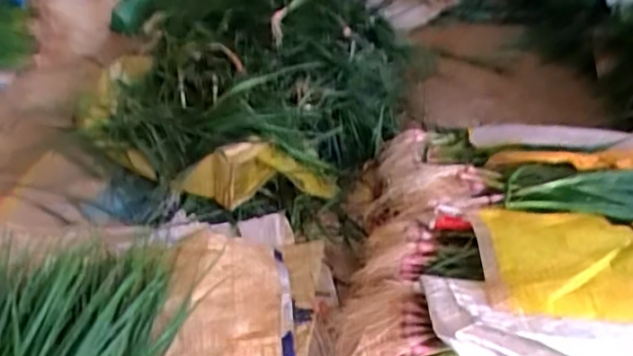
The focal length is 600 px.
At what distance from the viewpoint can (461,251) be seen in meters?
0.916

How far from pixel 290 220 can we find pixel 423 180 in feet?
1.014

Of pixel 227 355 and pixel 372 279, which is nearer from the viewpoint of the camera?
pixel 227 355

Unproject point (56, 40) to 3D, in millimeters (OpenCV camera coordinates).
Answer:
(-877, -462, 2026)

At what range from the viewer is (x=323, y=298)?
1.055 meters

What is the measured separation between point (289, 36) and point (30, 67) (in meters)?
1.005

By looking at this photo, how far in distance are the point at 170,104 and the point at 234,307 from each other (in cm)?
89.4

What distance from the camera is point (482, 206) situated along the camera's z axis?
3.171 feet

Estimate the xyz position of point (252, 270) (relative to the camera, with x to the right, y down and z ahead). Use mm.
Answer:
(-109, 157, 1023)

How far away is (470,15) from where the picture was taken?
218.2cm

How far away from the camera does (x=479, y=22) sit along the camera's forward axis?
85.51 inches

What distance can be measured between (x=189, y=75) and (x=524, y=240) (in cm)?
101.2

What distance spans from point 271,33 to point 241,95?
16.8 centimetres

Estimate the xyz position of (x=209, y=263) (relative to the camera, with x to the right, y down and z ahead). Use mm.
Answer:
(-183, 147, 1027)

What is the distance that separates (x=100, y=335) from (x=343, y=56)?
101.8 centimetres

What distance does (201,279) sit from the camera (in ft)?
3.224

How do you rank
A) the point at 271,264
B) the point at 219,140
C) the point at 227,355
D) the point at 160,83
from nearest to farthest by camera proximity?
1. the point at 227,355
2. the point at 271,264
3. the point at 219,140
4. the point at 160,83

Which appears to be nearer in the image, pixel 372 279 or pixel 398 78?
pixel 372 279

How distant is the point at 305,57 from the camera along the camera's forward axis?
1.564 m

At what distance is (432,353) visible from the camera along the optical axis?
0.802 meters

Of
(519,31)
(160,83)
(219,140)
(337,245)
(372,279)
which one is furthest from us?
(519,31)

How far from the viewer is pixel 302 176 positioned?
133.0 cm
